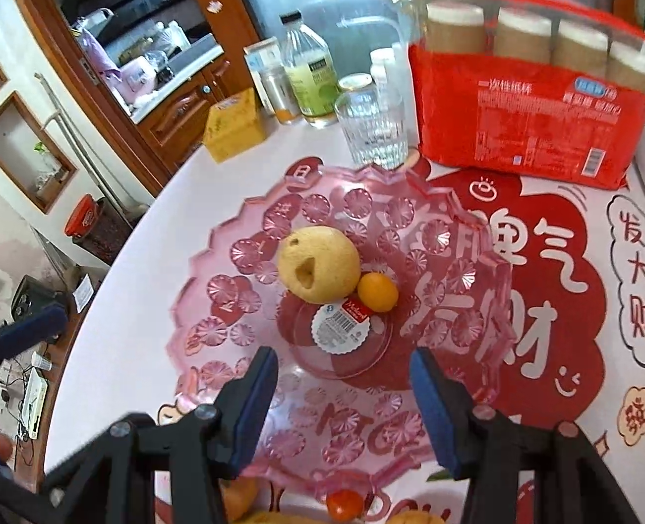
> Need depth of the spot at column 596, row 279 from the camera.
around 0.209 meters
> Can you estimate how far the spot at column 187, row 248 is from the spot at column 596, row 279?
around 0.506 meters
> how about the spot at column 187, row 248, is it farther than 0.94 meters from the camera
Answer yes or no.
no
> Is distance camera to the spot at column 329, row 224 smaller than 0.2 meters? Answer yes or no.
no
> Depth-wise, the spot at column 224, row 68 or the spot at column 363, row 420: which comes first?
the spot at column 363, row 420
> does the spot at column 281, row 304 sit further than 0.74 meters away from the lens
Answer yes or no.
no
